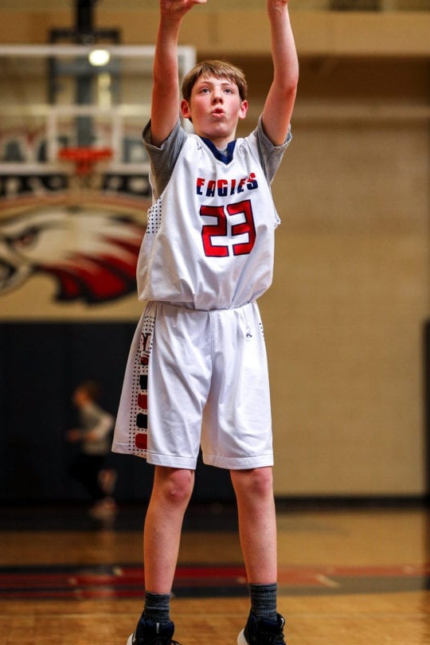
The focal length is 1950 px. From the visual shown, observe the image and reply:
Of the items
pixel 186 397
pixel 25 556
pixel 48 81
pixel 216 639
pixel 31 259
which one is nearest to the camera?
pixel 186 397

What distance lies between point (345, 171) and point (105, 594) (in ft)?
44.4

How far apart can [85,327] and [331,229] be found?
3.06 m

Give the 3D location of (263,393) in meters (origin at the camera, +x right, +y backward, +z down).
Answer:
(0.14, -5.66, 0.21)

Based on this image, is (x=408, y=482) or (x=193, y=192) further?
(x=408, y=482)

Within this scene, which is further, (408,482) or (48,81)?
(408,482)

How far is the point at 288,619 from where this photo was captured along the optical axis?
766 centimetres

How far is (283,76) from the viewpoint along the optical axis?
567 centimetres

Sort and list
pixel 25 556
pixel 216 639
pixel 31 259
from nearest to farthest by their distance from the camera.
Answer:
pixel 216 639
pixel 25 556
pixel 31 259

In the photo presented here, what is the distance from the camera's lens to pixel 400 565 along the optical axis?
11589 mm

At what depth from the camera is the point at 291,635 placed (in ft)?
22.9

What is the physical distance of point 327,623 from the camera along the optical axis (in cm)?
740

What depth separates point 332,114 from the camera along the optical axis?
2206 cm

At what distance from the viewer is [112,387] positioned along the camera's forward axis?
21082 mm

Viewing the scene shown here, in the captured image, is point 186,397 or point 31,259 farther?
point 31,259

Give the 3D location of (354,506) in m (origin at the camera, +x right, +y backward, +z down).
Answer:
(1.55, -21.60, 2.04)

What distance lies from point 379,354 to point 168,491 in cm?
1668

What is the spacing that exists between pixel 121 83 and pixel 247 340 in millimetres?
12127

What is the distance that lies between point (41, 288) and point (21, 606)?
13.3 m

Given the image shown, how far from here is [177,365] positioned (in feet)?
18.1

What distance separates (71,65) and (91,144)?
79 cm

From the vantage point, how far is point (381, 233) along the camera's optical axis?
22144 millimetres

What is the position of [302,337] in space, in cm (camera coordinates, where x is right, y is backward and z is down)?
(98, -2196, 17)
